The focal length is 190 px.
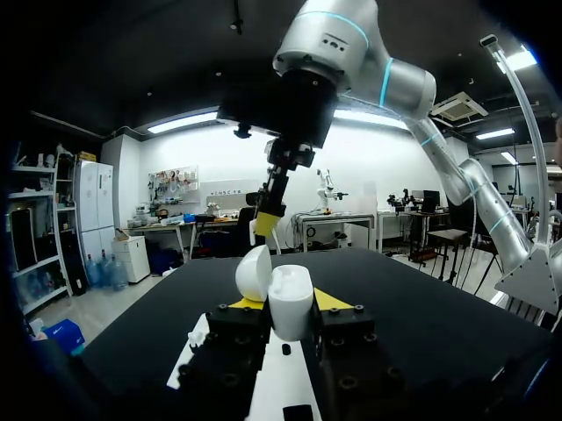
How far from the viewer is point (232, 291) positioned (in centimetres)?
37.5

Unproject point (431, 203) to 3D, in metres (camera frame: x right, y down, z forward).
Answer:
(2.018, -0.264, 2.167)

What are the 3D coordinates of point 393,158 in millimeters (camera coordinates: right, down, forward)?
(2045, -1287, 3254)

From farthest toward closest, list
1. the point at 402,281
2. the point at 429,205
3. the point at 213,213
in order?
the point at 213,213
the point at 429,205
the point at 402,281

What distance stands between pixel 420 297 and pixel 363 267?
218 millimetres

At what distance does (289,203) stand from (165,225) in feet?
6.682

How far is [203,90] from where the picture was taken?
2.331 metres

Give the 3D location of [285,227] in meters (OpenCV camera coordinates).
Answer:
(-0.137, 0.111, 3.112)

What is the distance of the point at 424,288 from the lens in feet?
1.013

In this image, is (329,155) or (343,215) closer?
(343,215)

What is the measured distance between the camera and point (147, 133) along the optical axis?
2535 mm

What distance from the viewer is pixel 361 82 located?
0.150 metres

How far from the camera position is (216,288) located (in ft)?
1.266

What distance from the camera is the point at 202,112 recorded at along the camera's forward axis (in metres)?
2.357

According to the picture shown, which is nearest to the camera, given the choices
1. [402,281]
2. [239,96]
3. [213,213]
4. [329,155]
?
[239,96]

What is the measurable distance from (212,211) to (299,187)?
1.498 m

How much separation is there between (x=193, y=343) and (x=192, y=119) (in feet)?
10.729

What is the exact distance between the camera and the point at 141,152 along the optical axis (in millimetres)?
2704

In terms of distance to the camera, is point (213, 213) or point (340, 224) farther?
point (340, 224)

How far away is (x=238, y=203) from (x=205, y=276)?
2.654 metres

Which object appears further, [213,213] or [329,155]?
[329,155]

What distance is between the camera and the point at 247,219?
6.637ft

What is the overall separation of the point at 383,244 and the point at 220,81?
4262 millimetres
